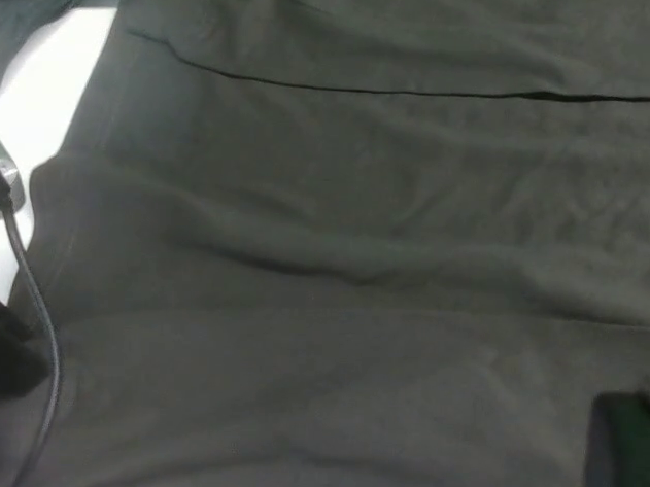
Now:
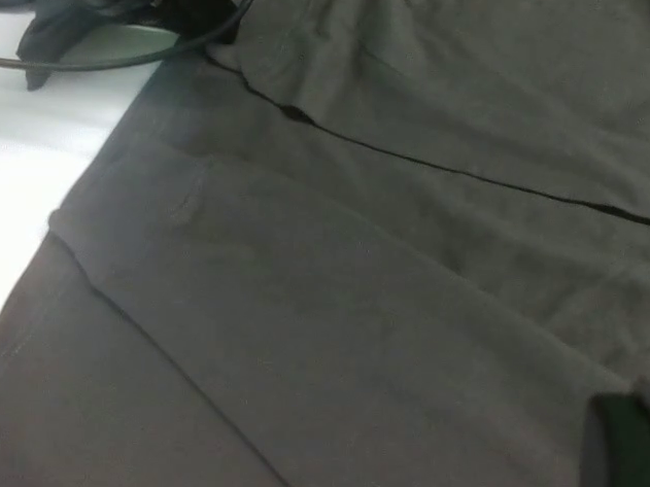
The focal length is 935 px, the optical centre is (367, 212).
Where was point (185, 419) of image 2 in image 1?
[192, 368]
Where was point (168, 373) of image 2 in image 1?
[168, 331]
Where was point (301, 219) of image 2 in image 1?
[260, 167]
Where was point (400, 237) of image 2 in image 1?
[354, 163]
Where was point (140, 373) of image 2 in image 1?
[142, 336]
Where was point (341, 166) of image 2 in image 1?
[288, 110]
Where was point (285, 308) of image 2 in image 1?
[262, 249]
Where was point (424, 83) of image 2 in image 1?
[350, 16]
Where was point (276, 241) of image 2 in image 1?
[241, 191]
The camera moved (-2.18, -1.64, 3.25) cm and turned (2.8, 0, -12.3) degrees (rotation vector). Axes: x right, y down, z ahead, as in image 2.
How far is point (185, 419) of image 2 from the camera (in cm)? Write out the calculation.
Match in image 1: (192, 368)
Lens distortion: small
Corrected for the turn = (192, 368) rotated by (-2.8, 0, 12.3) degrees = (156, 374)
Disparity in y = 374 - 419 = -45 px
Pixels from centre = 374 - 212 = 162 px
Depth = (focal length * move down - pixels from centre * move ahead) / disparity = (935 * (-1.64) - 162 * 3.25) / (-45) = (-1533.4 - 526.5) / (-45) = -2059.9 / (-45) = 45.8 cm
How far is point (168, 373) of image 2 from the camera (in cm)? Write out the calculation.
Match in image 1: (168, 331)
Lens distortion: small
Corrected for the turn = (168, 331) rotated by (-2.8, 0, 12.3) degrees = (141, 332)
Disparity in y = 332 - 373 = -41 px
Pixels from centre = 332 - 212 = 120 px
Depth = (focal length * move down - pixels from centre * move ahead) / disparity = (935 * (-1.64) - 120 * 3.25) / (-41) = (-1533.4 - 390) / (-41) = -1923.4 / (-41) = 46.9 cm
